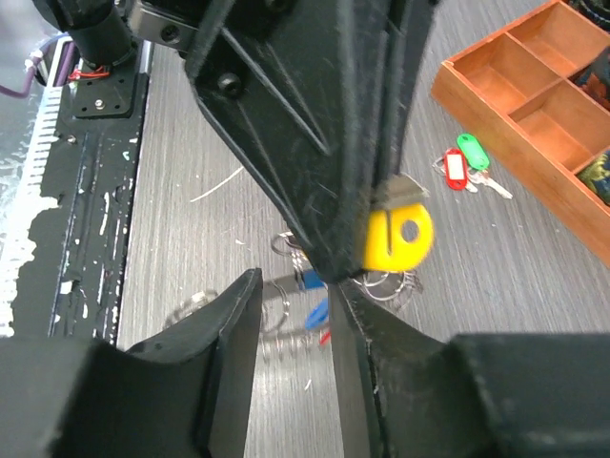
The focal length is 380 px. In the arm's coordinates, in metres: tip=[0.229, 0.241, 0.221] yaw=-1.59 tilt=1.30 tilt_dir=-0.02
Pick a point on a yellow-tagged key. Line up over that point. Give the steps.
Yellow-tagged key: pixel (398, 235)
Spot straight below the gripper: (294, 278)
Offset right in the picture ≈ 0.028 m
Offset up in the picture ≈ -0.005 m (measured parallel to the ground, though from here the point appears above the landing spot)
Picture right, in the arm's axes = (cos(yaw), sin(yaw)) = (cos(-1.59), sin(-1.59)) = (-0.019, -1.000)
Picture up, in the arm's axes = (-sin(yaw), cos(yaw)) = (1.000, -0.019)
Move = offset right · picture right + offset up · picture up = 0.028 · (-0.019, -1.000) + (-0.005) · (1.000, -0.019) = (-0.006, -0.028) m
Goal = tip + move = (0.229, 0.241) + (-0.006, -0.028) = (0.223, 0.213) m
Distance to move = √((-0.006)² + (-0.028)²) = 0.029 m
Lined up before moving (within 0.02 m)? 0.029 ≥ 0.02, so no
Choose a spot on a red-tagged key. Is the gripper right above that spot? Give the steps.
Red-tagged key: pixel (455, 172)
Spot straight below the gripper: (294, 278)
Offset right in the picture ≈ 0.171 m
Offset up in the picture ≈ 0.177 m
Picture right, in the arm's axes = (cos(yaw), sin(yaw)) = (cos(-1.59), sin(-1.59)) = (-0.019, -1.000)
Picture up, in the arm's axes = (-sin(yaw), cos(yaw)) = (1.000, -0.019)
Move = offset right · picture right + offset up · picture up = 0.171 · (-0.019, -1.000) + 0.177 · (1.000, -0.019) = (0.174, -0.174) m
Goal = tip + move = (0.229, 0.241) + (0.174, -0.174) = (0.403, 0.067) m
Distance to move = √(0.174² + (-0.174)²) = 0.246 m
Lined up (within 0.02 m)? 0.246 ≥ 0.02, so no
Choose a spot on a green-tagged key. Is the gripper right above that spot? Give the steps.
Green-tagged key: pixel (470, 151)
Spot straight below the gripper: (294, 278)
Offset right in the picture ≈ 0.191 m
Offset up in the picture ≈ 0.204 m
Picture right, in the arm's axes = (cos(yaw), sin(yaw)) = (cos(-1.59), sin(-1.59)) = (-0.019, -1.000)
Picture up, in the arm's axes = (-sin(yaw), cos(yaw)) = (1.000, -0.019)
Move = offset right · picture right + offset up · picture up = 0.191 · (-0.019, -1.000) + 0.204 · (1.000, -0.019) = (0.200, -0.195) m
Goal = tip + move = (0.229, 0.241) + (0.200, -0.195) = (0.429, 0.046) m
Distance to move = √(0.200² + (-0.195)²) = 0.279 m
Lined up (within 0.02 m)? 0.279 ≥ 0.02, so no
